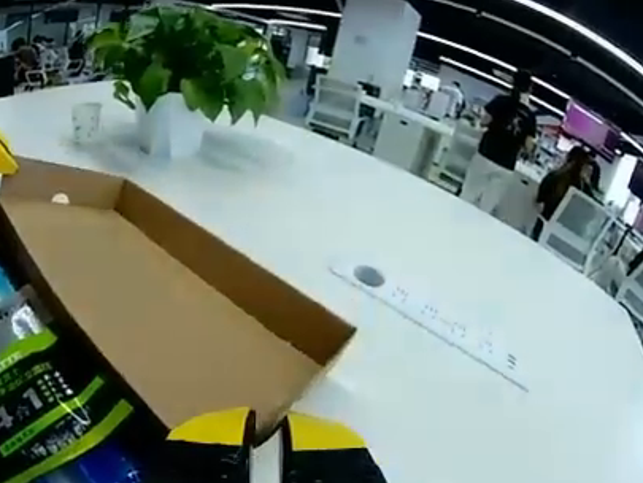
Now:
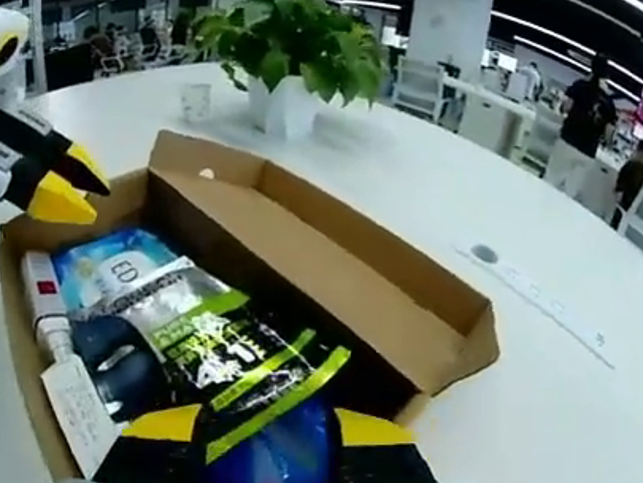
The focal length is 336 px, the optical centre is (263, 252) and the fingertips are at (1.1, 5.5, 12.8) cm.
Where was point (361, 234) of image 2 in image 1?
[211, 261]
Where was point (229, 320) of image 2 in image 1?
[31, 362]
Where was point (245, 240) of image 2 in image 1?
[53, 276]
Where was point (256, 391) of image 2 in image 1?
[38, 441]
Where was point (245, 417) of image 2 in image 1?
[26, 465]
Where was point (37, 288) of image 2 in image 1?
out of view
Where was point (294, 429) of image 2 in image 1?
[75, 479]
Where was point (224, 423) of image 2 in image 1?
[6, 470]
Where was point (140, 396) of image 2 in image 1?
out of view
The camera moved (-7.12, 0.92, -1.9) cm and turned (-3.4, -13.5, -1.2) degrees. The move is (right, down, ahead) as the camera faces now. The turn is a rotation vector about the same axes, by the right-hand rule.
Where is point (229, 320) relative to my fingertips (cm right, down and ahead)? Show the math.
Same point in image 1: (31, 362)
Lens distortion: too large to triangulate
Estimated depth ≈ 19.7 cm
Right of the camera = (x − centre x) × depth / focal length = (229 − 263) × 19.7 / 336 = -2.0 cm
Down from the camera = (y − centre y) × depth / focal length = (320 − 252) × 19.7 / 336 = 4.0 cm
From the fingertips = (right, down, depth) − fingertips = (-2.0, 4.0, 19.7) − (1.1, 5.5, 12.8) = (-3.1, -1.5, 6.9) cm
Is that point where the fingertips would close? no
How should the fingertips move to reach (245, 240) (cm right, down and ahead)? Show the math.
Same point in image 1: (53, 276)
Lens distortion: too large to triangulate
Estimated depth ≈ 21.9 cm
Right of the camera = (x − centre x) × depth / focal length = (245 − 263) × 21.9 / 336 = -1.2 cm
Down from the camera = (y − centre y) × depth / focal length = (240 − 252) × 21.9 / 336 = -0.8 cm
From the fingertips = (right, down, depth) − fingertips = (-1.2, -0.8, 21.9) − (1.1, 5.5, 12.8) = (-2.3, -6.3, 9.1) cm
Is that point where the fingertips would close? no
